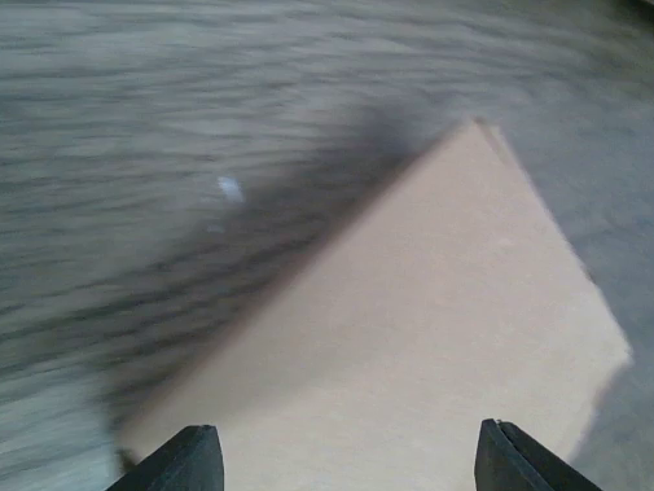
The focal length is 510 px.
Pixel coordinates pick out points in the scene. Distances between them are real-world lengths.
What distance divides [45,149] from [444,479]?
0.595 ft

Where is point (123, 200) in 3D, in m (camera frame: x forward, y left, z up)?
(0.190, 0.075, 0.017)

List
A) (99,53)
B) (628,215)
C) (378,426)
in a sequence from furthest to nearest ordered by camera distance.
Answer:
(628,215)
(99,53)
(378,426)

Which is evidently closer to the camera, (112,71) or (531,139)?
(112,71)

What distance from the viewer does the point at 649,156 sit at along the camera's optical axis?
0.346 meters

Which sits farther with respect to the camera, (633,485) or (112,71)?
(633,485)

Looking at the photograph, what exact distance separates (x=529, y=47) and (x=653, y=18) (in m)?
0.147

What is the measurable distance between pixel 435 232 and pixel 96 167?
0.126 meters

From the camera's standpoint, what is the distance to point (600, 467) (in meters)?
0.282

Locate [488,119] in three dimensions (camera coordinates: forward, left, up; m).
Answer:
(0.280, -0.090, 0.069)

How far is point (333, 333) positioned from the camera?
0.163 metres

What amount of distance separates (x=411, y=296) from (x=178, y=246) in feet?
0.296

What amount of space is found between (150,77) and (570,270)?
7.48 inches

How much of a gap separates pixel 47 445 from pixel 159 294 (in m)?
0.061

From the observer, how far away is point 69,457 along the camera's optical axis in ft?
0.557

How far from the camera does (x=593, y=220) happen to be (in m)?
0.309

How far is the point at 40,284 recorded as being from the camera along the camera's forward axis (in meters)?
0.175

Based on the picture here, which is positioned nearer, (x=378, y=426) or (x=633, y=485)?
(x=378, y=426)

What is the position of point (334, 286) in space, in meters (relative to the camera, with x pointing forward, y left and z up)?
(0.166, -0.003, -0.014)

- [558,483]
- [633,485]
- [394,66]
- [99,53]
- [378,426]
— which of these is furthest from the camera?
[633,485]

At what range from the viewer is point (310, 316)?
0.526 ft

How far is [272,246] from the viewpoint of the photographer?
0.213 meters

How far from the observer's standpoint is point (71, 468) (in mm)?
170
